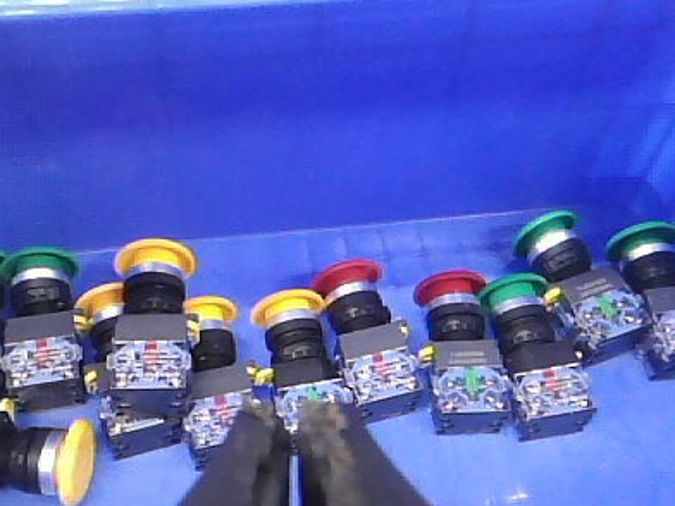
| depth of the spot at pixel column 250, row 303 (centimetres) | 45 |
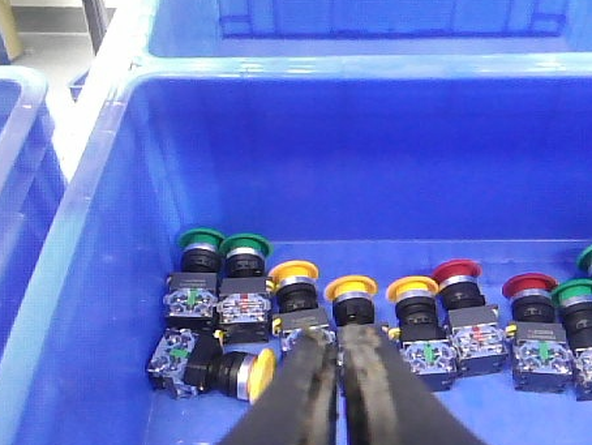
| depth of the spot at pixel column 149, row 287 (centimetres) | 42 |
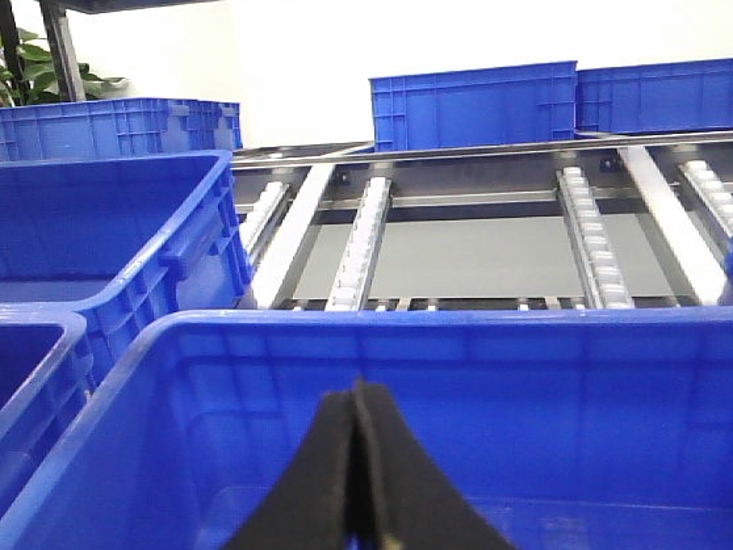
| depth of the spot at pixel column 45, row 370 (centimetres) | 39 |
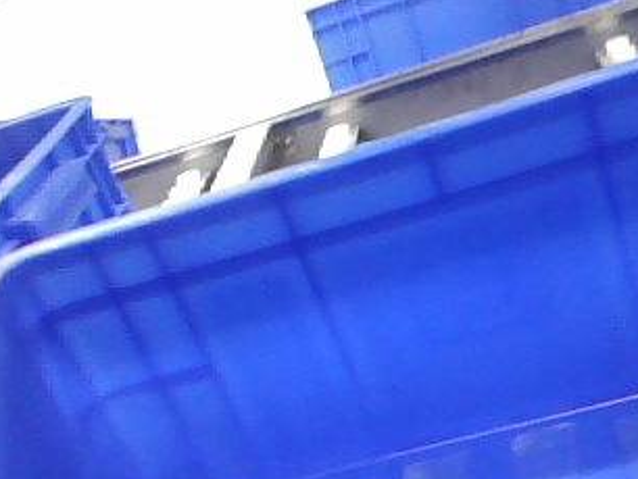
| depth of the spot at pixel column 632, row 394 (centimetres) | 47 |
